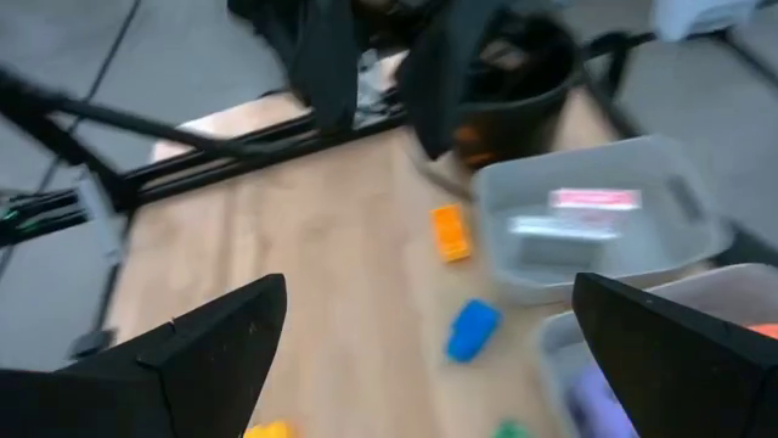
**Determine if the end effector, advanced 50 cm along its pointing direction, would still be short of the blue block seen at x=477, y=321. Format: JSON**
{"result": false}

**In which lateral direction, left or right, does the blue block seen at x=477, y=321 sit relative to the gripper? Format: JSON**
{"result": "right"}

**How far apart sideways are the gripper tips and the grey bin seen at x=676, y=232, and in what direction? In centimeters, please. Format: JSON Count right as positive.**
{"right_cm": 27.5}

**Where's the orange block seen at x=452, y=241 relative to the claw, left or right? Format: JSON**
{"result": "right"}

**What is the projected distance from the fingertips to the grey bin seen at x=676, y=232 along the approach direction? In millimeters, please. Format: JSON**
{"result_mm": 266}

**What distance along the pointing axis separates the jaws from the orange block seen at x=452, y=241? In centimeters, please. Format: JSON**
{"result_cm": 32.1}

